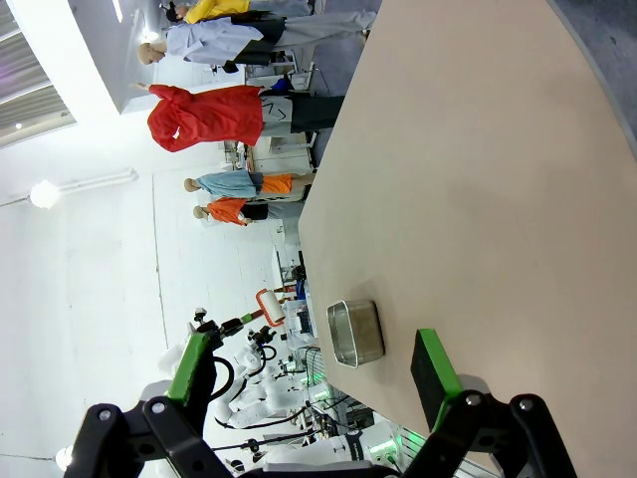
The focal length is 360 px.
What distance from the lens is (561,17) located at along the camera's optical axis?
6.72 inches

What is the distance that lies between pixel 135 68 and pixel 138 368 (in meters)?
4.234

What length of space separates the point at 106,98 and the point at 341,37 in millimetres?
2914

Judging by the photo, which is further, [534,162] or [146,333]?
[146,333]

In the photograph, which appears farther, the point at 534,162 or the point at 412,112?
the point at 412,112

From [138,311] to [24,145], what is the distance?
116.56 inches

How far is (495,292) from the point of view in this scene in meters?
0.308

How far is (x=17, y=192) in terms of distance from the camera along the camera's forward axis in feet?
14.572

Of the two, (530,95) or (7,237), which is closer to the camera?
(530,95)

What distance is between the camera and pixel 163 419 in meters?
0.085

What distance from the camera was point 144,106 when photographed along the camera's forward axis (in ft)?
13.268

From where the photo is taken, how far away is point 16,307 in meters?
4.015

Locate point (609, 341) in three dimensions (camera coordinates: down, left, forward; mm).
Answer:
(64, -193, 180)

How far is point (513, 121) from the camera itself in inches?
9.84

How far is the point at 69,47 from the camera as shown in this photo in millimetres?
2544

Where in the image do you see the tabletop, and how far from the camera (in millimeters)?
(478, 149), 301 millimeters

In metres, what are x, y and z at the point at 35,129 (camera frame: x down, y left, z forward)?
(-1.620, 4.014, 3.776)

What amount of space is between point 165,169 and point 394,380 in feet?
18.509

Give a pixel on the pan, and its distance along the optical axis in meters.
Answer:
(355, 332), 0.602 meters
